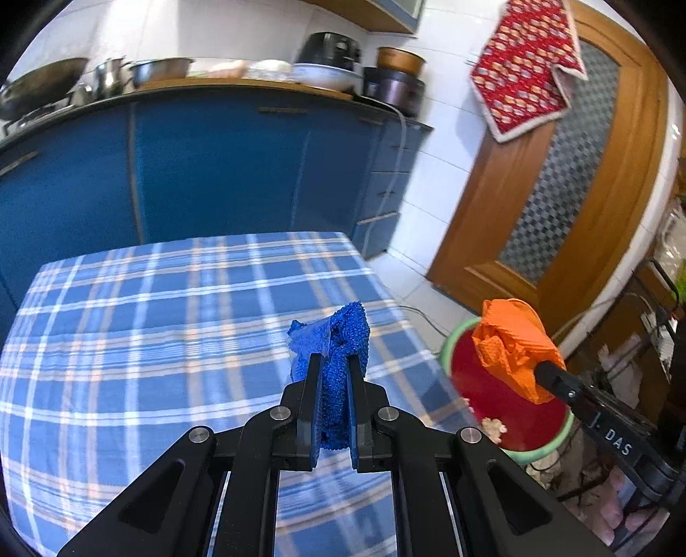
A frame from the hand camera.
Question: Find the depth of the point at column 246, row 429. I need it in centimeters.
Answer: I'd estimate 6.9 centimeters.

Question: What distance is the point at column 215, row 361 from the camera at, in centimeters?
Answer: Around 22.4 centimeters.

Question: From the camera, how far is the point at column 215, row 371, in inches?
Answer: 8.5 inches from the camera.

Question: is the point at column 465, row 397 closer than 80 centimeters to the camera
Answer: yes

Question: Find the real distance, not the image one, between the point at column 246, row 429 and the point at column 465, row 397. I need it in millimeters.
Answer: About 566 millimeters apart.

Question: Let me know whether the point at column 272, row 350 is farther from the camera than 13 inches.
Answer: no

